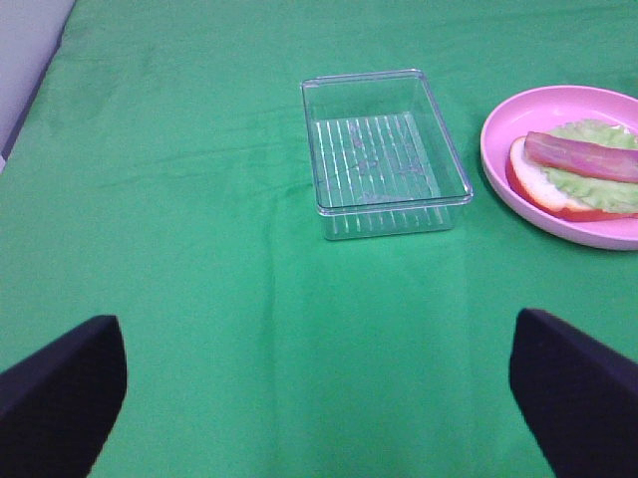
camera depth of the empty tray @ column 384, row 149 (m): 0.524
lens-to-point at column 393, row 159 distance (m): 0.513
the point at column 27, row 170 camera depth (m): 0.515
